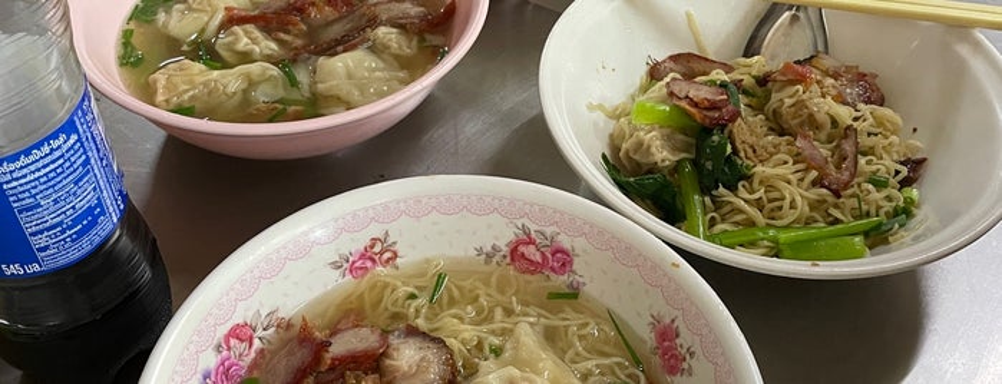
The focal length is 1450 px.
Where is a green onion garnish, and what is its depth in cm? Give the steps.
Position in the image: (627, 343)
Opposite edges: (607, 310), (642, 370)
Apparent size = sqrt((642 - 607)^2 + (370 - 310)^2) = 69 px
Physical size ≈ 2.4 cm
Distance = focal length * physical size / apparent size = 1450 * 2.4 / 69 = 50.4 cm
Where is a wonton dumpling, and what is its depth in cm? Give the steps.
Position in the image: (217, 88)
Opposite edges: (152, 88), (288, 86)
Apparent size = sqrt((288 - 152)^2 + (88 - 86)^2) = 136 px
Physical size ≈ 5.5 cm
Distance = focal length * physical size / apparent size = 1450 * 5.5 / 136 = 58.6 cm
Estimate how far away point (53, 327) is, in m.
0.499
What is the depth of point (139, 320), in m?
0.519
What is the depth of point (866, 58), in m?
0.639
